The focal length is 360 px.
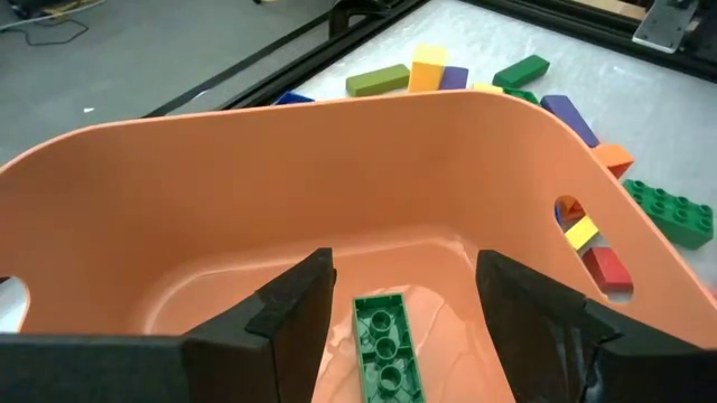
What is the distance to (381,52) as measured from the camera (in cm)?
45.3

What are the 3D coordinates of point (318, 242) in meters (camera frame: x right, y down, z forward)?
(-0.032, 0.027, 0.268)

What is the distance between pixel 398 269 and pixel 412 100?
12.2 cm

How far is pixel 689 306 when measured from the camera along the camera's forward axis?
0.138 metres

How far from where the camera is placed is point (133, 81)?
1.756 metres

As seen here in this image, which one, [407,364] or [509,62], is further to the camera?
[509,62]

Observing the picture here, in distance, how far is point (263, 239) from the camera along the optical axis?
25.4 centimetres

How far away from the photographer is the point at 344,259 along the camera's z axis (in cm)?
26.8

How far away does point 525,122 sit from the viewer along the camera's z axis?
204 mm

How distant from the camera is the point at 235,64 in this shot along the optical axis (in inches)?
73.32

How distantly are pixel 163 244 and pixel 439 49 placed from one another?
0.293m

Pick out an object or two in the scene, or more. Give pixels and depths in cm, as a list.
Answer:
- green block (385,347): 21.4 cm

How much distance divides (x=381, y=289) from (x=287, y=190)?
0.095m

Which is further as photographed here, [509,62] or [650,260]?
[509,62]

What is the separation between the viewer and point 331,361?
0.225 metres

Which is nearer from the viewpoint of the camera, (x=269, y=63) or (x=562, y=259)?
(x=562, y=259)

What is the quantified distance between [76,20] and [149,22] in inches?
16.70

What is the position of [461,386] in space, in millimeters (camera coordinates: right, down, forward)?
(60, 110, 219)
